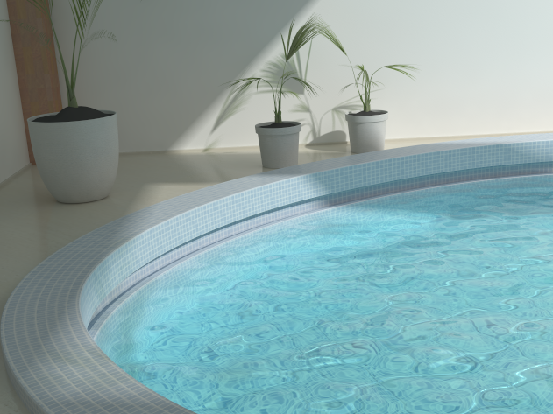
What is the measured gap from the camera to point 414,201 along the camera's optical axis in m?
6.55

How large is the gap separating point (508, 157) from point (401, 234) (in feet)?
6.67

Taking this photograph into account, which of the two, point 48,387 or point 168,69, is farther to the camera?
point 168,69

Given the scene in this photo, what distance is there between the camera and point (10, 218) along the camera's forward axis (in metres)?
5.66

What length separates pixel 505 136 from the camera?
7452mm

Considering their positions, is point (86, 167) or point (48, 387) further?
point (86, 167)

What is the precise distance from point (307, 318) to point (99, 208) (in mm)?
2234

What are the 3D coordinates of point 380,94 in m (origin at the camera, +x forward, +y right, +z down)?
(7.81, 1.05, -1.12)

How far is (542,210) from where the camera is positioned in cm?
608

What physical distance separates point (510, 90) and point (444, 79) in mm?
687

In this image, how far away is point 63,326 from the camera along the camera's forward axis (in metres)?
3.44

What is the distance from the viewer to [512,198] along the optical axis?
6496 mm

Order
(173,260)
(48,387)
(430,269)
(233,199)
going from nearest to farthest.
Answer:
(48,387) < (430,269) < (173,260) < (233,199)

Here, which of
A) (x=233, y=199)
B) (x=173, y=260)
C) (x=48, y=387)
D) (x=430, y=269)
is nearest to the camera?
(x=48, y=387)

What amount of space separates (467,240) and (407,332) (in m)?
1.65

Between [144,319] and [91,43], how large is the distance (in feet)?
13.5

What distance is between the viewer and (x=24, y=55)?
7.35 m

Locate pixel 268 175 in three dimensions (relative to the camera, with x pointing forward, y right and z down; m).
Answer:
(6.26, -0.06, -0.25)

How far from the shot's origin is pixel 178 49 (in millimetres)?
7669

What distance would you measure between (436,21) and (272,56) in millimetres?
1641

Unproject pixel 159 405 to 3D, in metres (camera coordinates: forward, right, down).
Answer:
(2.70, -0.41, 0.69)

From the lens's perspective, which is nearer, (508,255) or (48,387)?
(48,387)

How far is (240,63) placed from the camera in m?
7.71
